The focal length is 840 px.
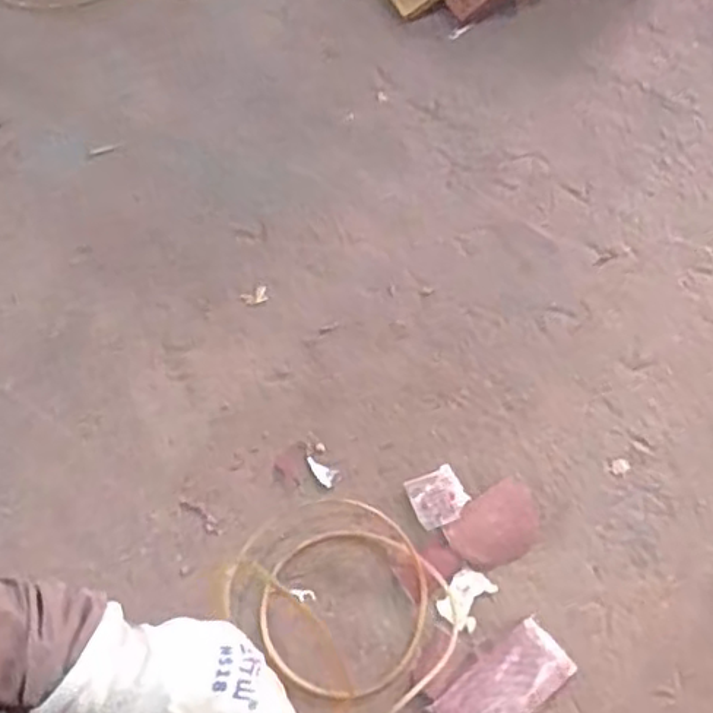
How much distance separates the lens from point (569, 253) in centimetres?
154.8

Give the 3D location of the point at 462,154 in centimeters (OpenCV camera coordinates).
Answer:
(20.2, -38.6, 162.5)

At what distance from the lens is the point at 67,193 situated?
158.2cm

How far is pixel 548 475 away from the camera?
1381 mm

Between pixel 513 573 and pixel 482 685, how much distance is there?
7.05 inches

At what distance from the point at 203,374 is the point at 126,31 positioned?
2.521 feet

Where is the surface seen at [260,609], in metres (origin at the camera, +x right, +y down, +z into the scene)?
(-0.148, 0.392, 1.279)

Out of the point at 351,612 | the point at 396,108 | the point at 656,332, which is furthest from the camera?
the point at 396,108

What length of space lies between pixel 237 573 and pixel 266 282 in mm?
517

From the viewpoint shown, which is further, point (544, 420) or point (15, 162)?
point (15, 162)

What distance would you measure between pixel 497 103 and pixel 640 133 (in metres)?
0.278

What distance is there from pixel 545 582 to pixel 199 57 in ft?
3.983

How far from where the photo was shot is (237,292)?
4.895ft

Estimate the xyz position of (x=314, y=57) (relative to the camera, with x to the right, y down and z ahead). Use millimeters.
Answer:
(-86, -609, 1727)

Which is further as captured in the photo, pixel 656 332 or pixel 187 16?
pixel 187 16

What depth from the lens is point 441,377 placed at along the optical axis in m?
1.449

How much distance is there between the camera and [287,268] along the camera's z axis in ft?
4.977

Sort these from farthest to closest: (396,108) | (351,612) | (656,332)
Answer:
(396,108) > (656,332) > (351,612)

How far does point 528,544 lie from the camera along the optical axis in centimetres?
133.8

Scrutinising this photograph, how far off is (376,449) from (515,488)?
0.233 metres

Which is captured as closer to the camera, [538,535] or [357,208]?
[538,535]

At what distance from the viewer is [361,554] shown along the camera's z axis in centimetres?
132.1

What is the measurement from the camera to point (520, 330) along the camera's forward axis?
147.5 cm
